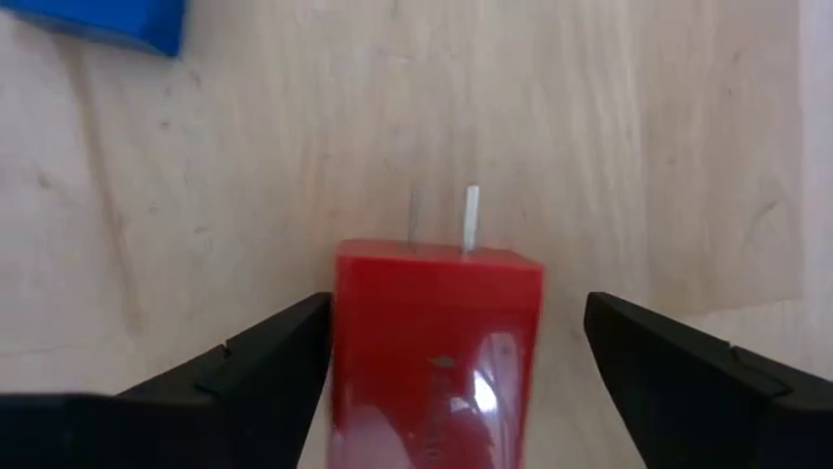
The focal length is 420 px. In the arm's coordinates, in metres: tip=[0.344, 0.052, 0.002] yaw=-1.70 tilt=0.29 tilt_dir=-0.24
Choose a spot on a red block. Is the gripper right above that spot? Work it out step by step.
Red block: pixel (435, 345)
Where the gripper would land: (459, 308)
Offset right in the image ~ -0.009 m
Offset up in the image ~ -0.002 m
Image right, in the arm's axes = (cos(yaw), sin(yaw)) = (cos(-1.70), sin(-1.70)) = (-0.129, -0.992)
Image up, in the arm's axes = (-sin(yaw), cos(yaw)) = (0.992, -0.129)
Move = offset right * image right + offset up * image up = -0.009 * (-0.129, -0.992) + (-0.002) * (0.992, -0.129) = (-0.001, 0.009) m
Goal = tip + move = (0.344, 0.052) + (-0.001, 0.009) = (0.343, 0.061) m
Length of the move = sqrt((-0.001)**2 + 0.009**2) = 0.009 m
Lined up (within 0.02 m)? 0.009 < 0.02, so yes
